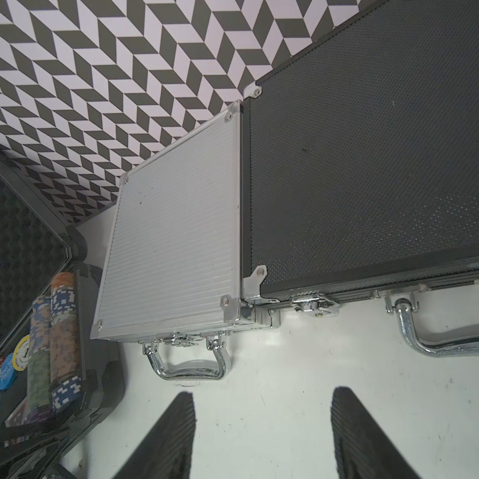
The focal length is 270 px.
From the fingertips, the distance to the large ribbed black case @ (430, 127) comes to 0.179 metres.
Relative to the gripper, the chrome handle @ (195, 370) is on the left.
Along the gripper's pointing direction, the chrome handle @ (195, 370) lies ahead of the fingertips by 0.117 metres.
